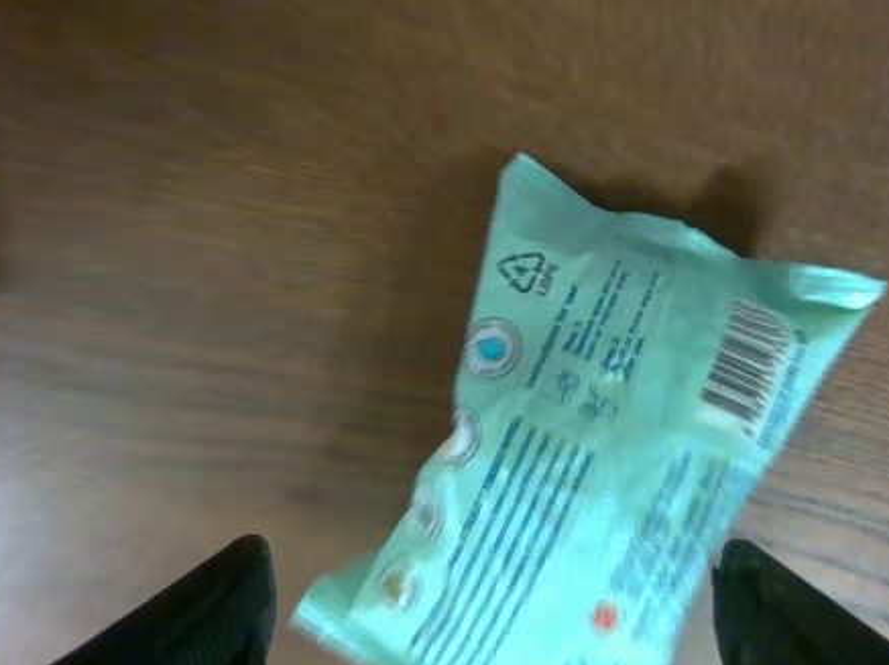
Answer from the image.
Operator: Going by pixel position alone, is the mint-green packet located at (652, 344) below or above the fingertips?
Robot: Above.
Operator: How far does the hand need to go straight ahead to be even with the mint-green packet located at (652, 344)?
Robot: 4.2 cm.
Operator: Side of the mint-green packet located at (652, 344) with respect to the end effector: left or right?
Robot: Right.
